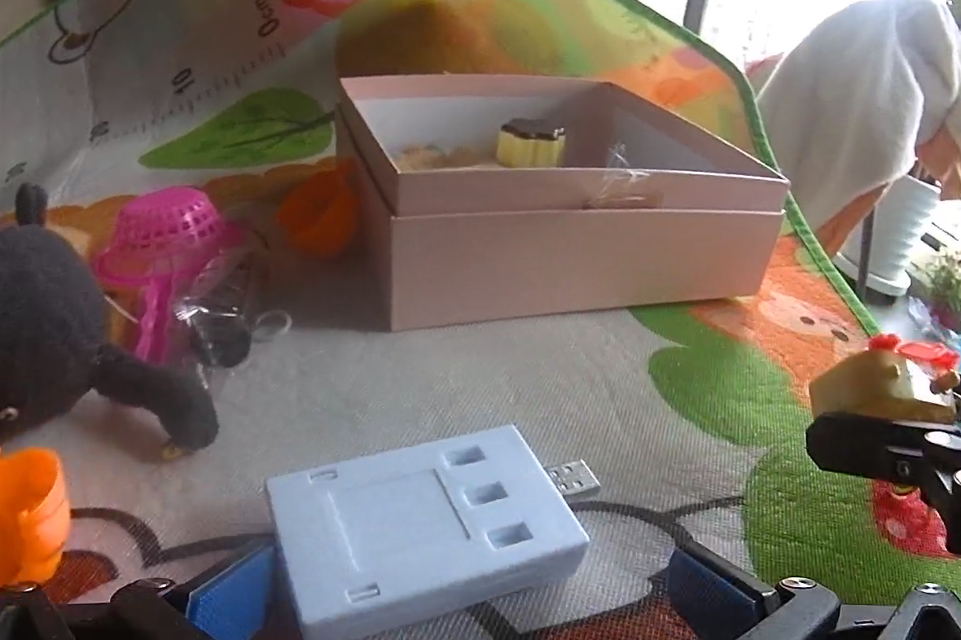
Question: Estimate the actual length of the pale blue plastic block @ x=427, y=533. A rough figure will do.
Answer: Around 7 cm.

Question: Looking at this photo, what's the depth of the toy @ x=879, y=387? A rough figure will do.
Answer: Around 16 cm.

